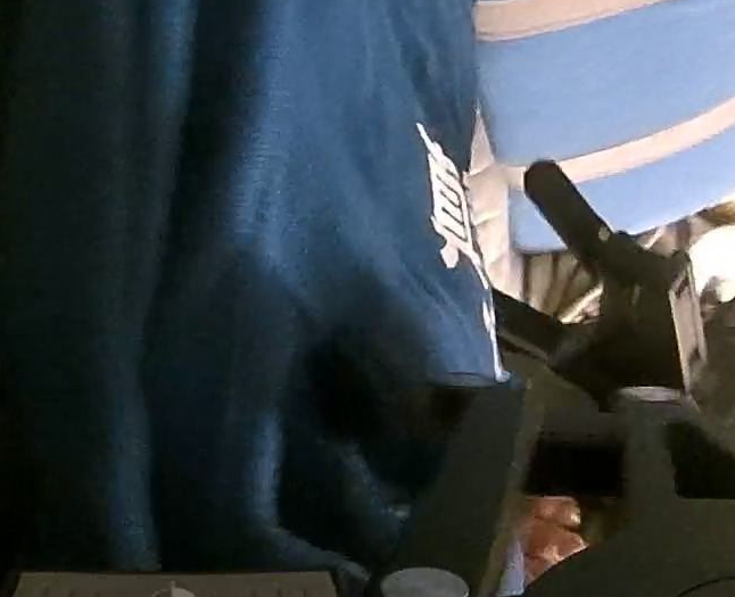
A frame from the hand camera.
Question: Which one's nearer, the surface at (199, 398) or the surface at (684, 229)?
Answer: The surface at (199, 398)

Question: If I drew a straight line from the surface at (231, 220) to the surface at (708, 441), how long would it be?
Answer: Approximately 6.7 cm

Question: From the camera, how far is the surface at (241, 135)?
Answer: Approximately 10.9 cm

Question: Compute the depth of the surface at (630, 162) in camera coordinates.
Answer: Approximately 81.5 cm

